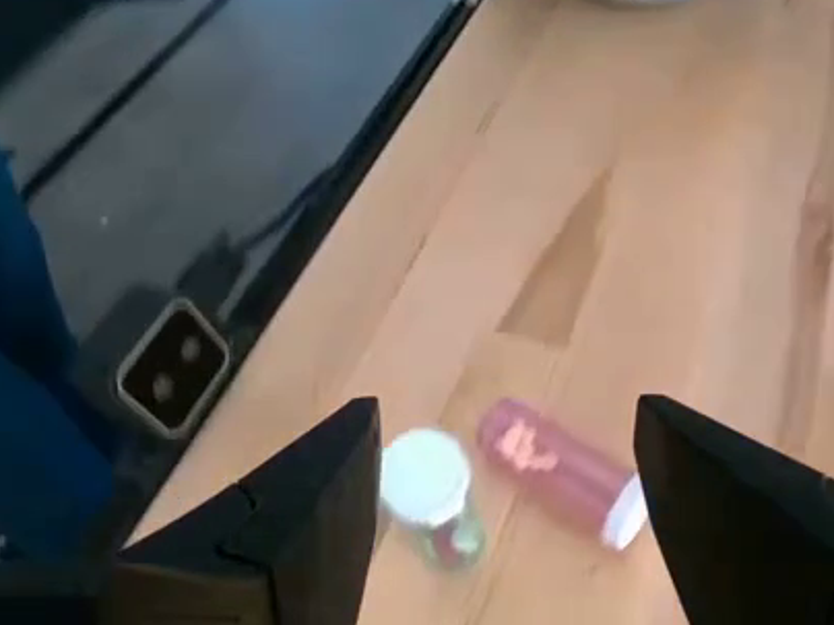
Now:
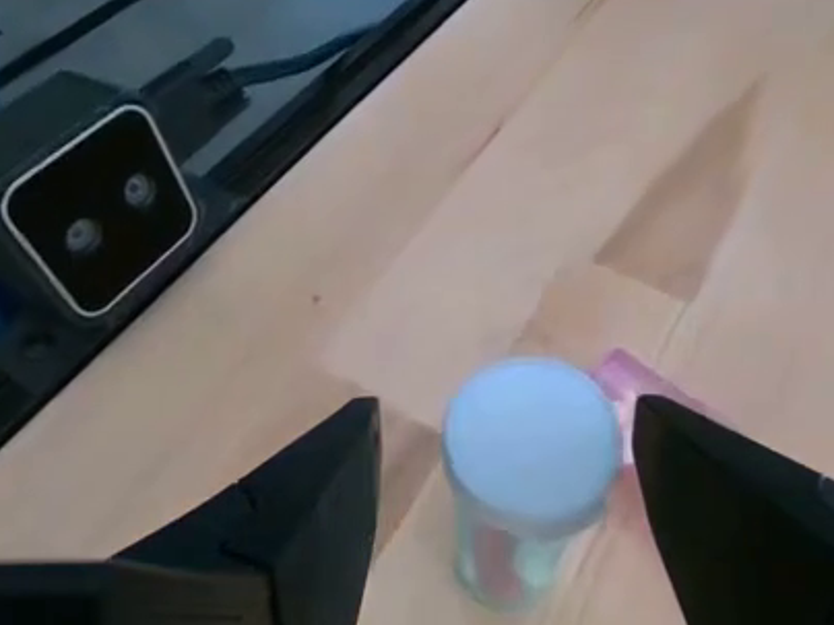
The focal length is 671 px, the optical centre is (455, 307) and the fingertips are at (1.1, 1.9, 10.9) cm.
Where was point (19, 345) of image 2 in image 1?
[135, 461]
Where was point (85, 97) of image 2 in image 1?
[152, 304]
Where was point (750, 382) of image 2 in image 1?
[603, 403]
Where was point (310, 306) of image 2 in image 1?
[311, 397]
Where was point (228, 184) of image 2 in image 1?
[245, 320]
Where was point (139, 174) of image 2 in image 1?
[188, 337]
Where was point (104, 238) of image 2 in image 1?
[173, 383]
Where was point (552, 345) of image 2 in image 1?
[470, 397]
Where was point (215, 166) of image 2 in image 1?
[234, 309]
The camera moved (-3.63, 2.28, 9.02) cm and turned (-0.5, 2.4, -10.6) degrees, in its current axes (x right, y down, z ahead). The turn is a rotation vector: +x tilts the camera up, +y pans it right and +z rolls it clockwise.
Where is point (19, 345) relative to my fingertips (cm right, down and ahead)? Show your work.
Match in image 1: (135, 461)
Lens distortion: small
Without the rotation = (135, 461) rotated by (0.5, -2.4, 10.6) degrees = (77, 393)
Parallax in x = 77 - 19 = 58 px
Pixels from centre = 77 - 455 = -378 px
Depth = (focal length * move right - pixels from centre * move ahead) / parallax = (671 * (-3.63) - (-378) * 9.02) / 58 = (-2435.73 - (-3409.56)) / 58 = 973.83 / 58 = 16.8 cm
Right of the camera: about -11.1 cm
Down from the camera: about 1.0 cm
Offset = (right, down, depth) - fingertips = (-11.1, 1.0, 16.8) - (1.1, 1.9, 10.9) = (-12.2, -0.9, 5.9) cm
If I closed now, would that point be between the fingertips? no
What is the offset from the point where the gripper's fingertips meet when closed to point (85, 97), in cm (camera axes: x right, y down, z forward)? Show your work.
Match in image 1: (152, 304)
Lens distortion: small
Without the rotation = (152, 304) rotated by (0.5, -2.4, 10.6) degrees = (124, 239)
Parallax in y = 239 - 97 = 142 px
Pixels from centre = 239 - 307 = -68 px
Depth = (focal length * move down - pixels from centre * move ahead) / parallax = (671 * 2.28 - (-68) * 9.02) / 142 = (1529.88 - (-613.36)) / 142 = 2143.24 / 142 = 15.1 cm
Right of the camera = (x - centre x) * depth / focal length = (85 - 455) * 15.1 / 671 = -8.3 cm
Down from the camera = (y - centre y) * depth / focal length = (97 - 307) * 15.1 / 671 = -4.7 cm
Offset = (right, down, depth) - fingertips = (-8.3, -4.7, 15.1) - (1.1, 1.9, 10.9) = (-9.4, -6.6, 4.2) cm
If I closed now, would that point be between the fingertips? no
